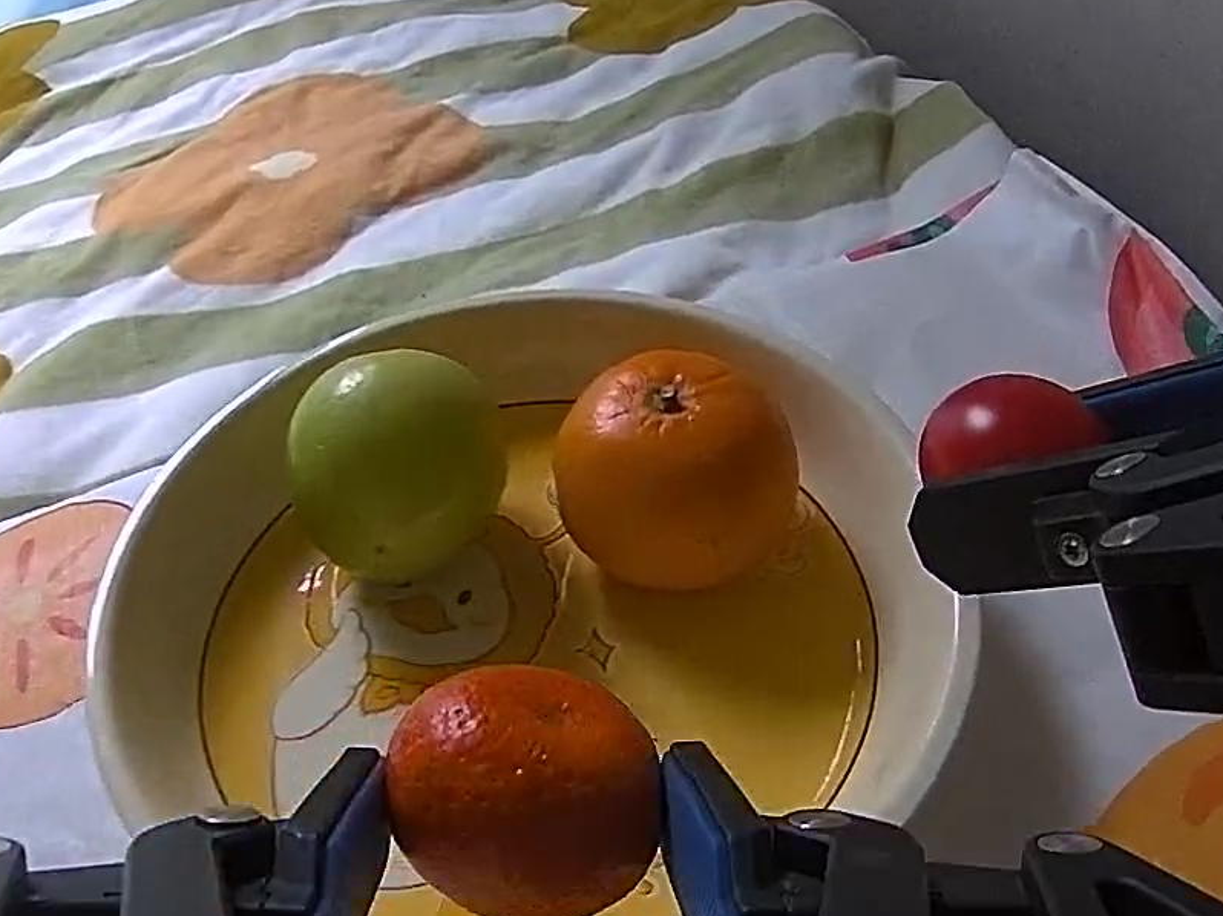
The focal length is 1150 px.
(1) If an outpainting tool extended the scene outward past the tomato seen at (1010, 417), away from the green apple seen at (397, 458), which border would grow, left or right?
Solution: right
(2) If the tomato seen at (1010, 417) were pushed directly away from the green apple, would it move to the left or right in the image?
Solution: right
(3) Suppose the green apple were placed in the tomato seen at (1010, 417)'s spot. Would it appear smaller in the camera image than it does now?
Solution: no
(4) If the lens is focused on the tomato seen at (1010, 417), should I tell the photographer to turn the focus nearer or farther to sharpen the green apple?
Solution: farther
